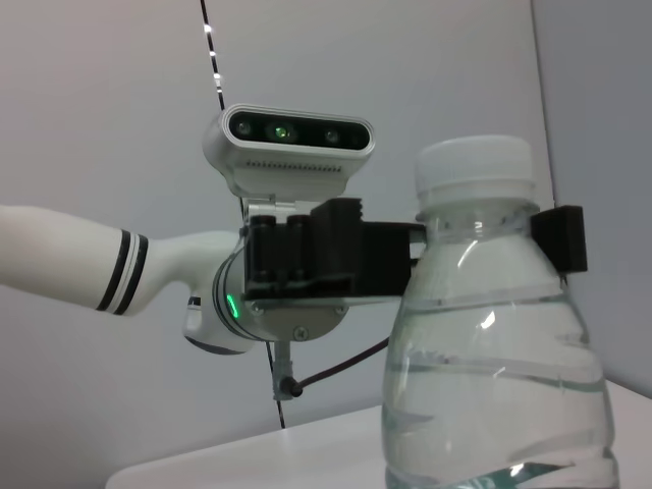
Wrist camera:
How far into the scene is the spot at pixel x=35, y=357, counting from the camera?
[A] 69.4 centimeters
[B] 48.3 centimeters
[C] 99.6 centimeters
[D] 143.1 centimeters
[A]
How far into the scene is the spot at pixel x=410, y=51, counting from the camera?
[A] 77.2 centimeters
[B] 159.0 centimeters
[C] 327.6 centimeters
[A]
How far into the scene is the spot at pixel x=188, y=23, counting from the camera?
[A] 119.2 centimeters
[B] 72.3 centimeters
[B]
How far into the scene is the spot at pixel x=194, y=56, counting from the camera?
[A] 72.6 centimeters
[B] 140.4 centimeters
[A]
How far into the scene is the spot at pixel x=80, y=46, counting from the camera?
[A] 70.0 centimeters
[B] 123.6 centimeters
[A]
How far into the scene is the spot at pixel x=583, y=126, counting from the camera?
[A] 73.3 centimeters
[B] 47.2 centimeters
[A]
